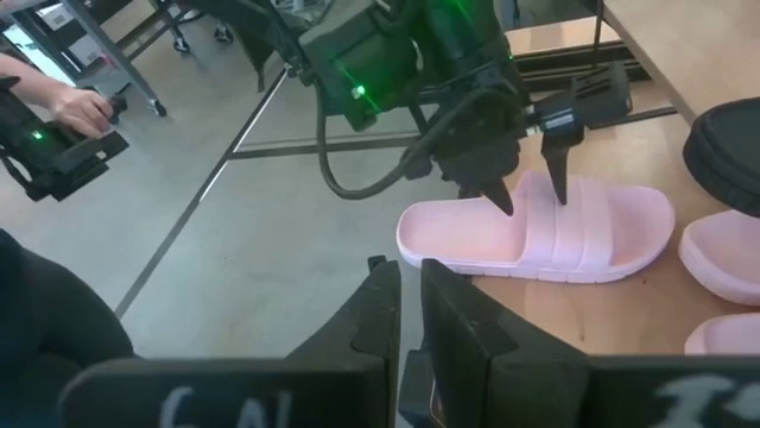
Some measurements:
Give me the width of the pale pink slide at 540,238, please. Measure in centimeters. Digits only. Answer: 10.4
